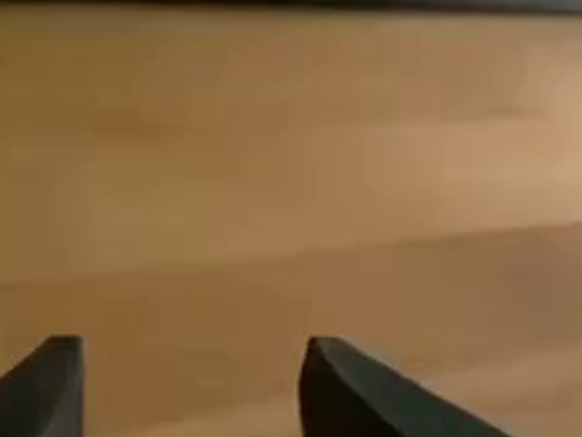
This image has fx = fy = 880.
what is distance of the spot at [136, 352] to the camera That's 24.8 cm.
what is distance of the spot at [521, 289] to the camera That's 34.0 cm.
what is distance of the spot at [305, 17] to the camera That's 34.6 cm.
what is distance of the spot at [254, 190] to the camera That's 29.6 cm.
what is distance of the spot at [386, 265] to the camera That's 31.1 cm.
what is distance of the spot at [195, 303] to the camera That's 26.5 cm.
